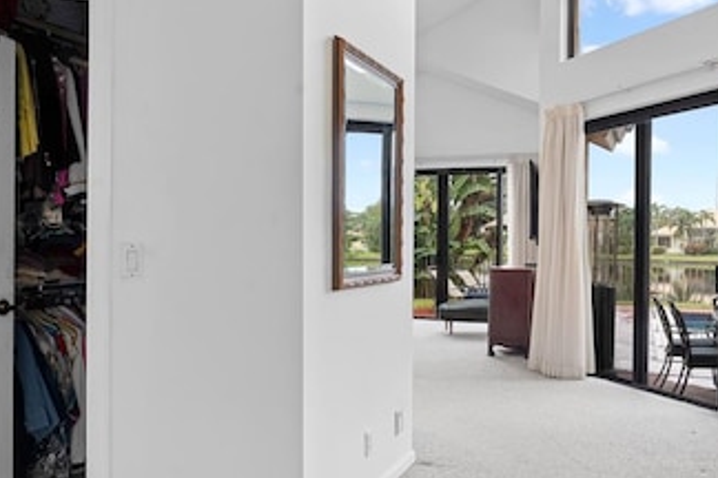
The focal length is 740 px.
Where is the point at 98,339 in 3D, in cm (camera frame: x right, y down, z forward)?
(-79, 31, 229)

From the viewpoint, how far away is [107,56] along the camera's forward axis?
7.58 ft

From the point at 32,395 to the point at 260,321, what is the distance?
45.3 inches

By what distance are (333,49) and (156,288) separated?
1.12 metres

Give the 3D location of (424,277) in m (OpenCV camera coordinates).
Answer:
(0.90, 0.53, 9.99)

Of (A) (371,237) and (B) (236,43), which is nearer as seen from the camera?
(B) (236,43)

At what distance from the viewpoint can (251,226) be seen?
2470 mm

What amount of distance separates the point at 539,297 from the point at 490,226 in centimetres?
342

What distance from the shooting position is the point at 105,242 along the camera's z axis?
2.30 m

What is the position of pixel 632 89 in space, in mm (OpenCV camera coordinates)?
(2039, -1106, 5485)

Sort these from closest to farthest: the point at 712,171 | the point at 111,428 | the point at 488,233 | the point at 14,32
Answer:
the point at 111,428 → the point at 14,32 → the point at 712,171 → the point at 488,233

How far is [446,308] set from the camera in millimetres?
8429

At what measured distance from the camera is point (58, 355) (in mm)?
3134

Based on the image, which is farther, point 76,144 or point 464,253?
point 464,253

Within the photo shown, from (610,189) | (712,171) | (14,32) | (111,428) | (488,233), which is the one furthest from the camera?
(488,233)

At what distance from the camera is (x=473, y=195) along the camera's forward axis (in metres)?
9.71

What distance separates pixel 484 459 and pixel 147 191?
2320 millimetres

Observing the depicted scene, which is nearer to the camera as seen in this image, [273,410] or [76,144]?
[273,410]

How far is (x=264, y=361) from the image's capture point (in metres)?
2.47

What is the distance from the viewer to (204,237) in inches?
94.4

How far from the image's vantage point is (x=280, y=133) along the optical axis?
2534 millimetres

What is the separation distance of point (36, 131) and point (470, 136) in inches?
275

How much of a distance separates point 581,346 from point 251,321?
4.13 meters
